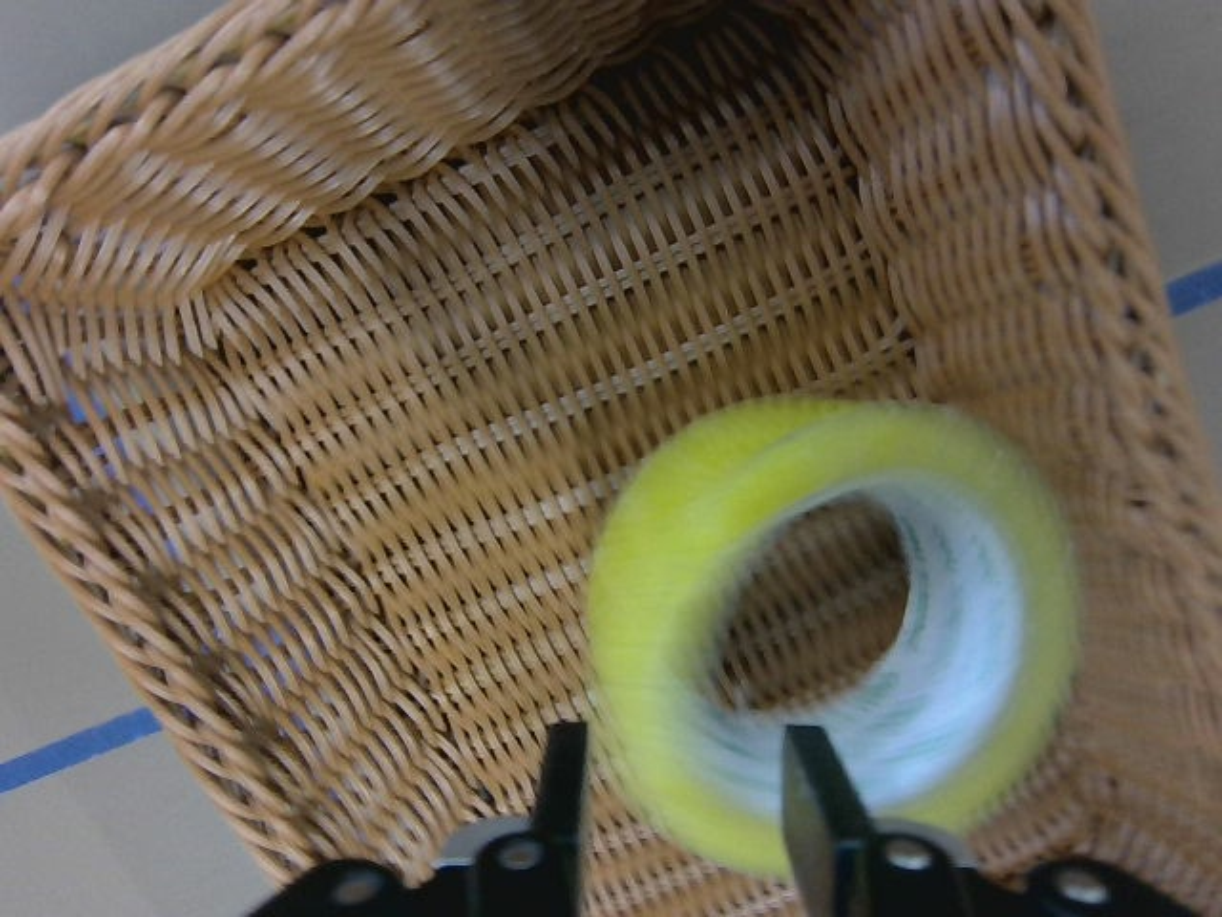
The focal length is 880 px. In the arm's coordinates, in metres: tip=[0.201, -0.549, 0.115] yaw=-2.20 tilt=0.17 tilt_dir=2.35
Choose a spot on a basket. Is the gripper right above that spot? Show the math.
Basket: at (371, 277)
Going straight down, the gripper lands at: (672, 626)
Gap right in the image ≈ -0.081 m
Gap up in the image ≈ 0.084 m
Image right, in the arm's axes = (cos(yaw), sin(yaw)) = (cos(-2.20), sin(-2.20)) = (-0.589, -0.808)
Image up, in the arm's axes = (-sin(yaw), cos(yaw)) = (0.808, -0.589)
Move = gap right × image right + gap up × image up = -0.081 × (-0.589, -0.808) + 0.084 × (0.808, -0.589) = (0.116, 0.016) m
Goal = tip + move = (0.201, -0.549) + (0.116, 0.016) = (0.317, -0.533) m
Length of the move = √(0.116² + 0.016²) = 0.117 m
Lined up (within 0.02 m)? 0.117 ≥ 0.02, so no
